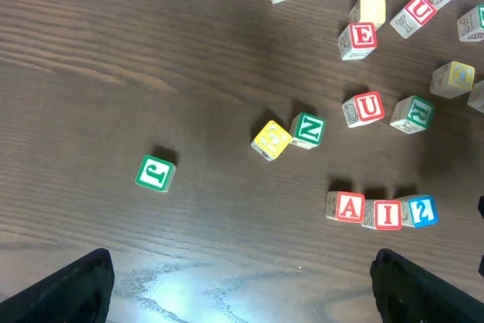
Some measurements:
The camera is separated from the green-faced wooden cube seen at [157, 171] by 29.1 cm.
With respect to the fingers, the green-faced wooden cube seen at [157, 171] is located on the left.
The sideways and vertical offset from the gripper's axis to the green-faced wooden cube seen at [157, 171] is 8.1 cm to the left and 6.4 cm down.
